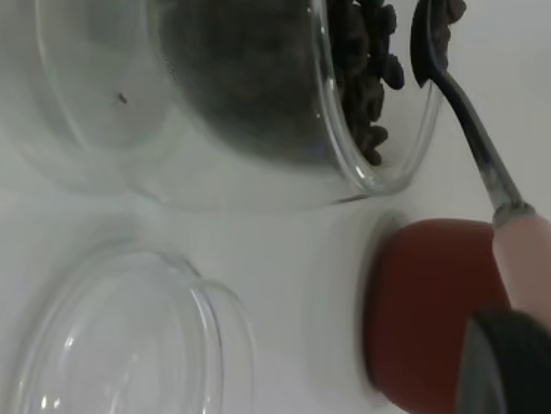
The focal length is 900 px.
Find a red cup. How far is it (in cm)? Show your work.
Position in the image: (435, 276)
Edge pixels: (386, 396), (472, 221)
Span in pixels = sqrt((472 - 386)^2 + (396 - 221)^2) = 195 px
Real span: about 8.6 cm
Distance from the camera = focal length * real span / span in pixels = 900 * 8.6 / 195 = 39.7 cm
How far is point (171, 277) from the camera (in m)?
0.27
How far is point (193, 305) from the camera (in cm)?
28.0
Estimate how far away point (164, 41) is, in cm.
19.9
